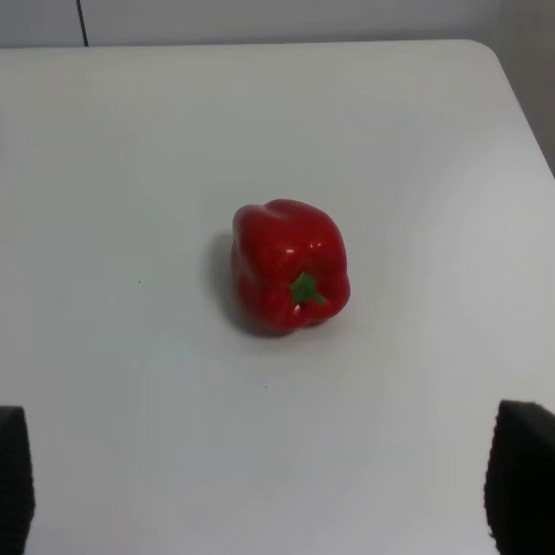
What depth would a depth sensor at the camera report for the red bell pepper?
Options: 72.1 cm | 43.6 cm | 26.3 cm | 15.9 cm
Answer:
43.6 cm
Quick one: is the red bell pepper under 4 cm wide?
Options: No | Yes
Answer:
No
